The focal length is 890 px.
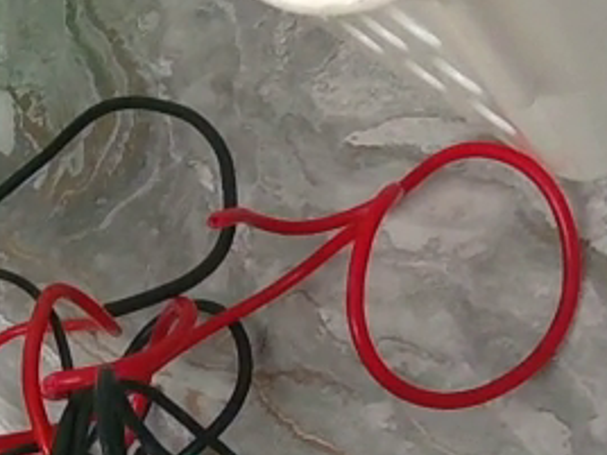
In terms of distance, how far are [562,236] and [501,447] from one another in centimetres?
3.6

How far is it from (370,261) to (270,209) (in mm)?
27

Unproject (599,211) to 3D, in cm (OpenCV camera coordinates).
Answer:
(4.8, -0.2, 15.1)

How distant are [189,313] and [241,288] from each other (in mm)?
14

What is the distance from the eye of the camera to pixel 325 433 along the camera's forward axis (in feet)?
0.528

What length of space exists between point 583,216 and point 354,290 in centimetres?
4.2

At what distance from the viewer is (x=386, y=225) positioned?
170 mm

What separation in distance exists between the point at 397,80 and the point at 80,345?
0.292 feet

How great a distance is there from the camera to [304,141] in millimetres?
185

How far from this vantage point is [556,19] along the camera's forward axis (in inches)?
4.08

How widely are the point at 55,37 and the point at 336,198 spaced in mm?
103

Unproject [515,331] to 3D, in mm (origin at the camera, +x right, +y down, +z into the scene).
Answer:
(35, 18, 151)

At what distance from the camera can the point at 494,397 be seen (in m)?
0.149

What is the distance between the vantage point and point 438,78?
14.4 cm

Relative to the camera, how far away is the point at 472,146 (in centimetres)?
16.1

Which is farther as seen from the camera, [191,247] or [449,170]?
[191,247]

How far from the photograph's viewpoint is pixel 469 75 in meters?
0.123

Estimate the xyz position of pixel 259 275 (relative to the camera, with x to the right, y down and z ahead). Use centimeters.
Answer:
(-0.9, 1.0, 18.0)

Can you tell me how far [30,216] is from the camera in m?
0.218
